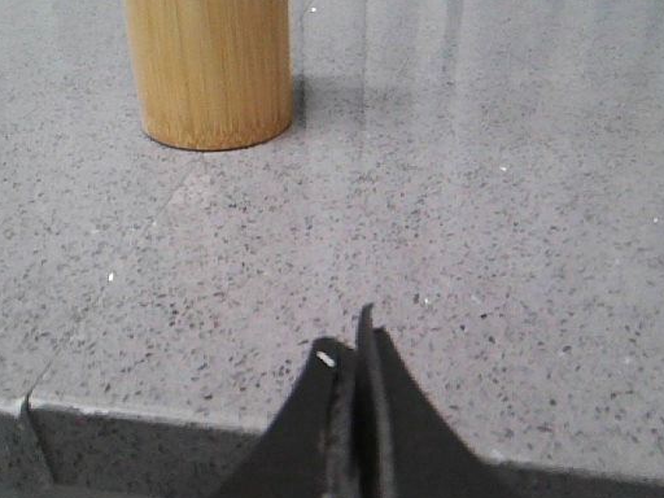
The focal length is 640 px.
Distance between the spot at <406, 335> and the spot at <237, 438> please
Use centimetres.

That's roughly 6.3 centimetres.

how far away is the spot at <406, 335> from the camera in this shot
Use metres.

About 0.212 metres from the camera.

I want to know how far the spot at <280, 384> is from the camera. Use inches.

Estimated at 7.7 inches.

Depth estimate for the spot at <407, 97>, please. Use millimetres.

It's 380 millimetres away.

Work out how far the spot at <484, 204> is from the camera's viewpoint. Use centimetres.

About 27.9 centimetres.

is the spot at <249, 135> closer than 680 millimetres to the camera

Yep

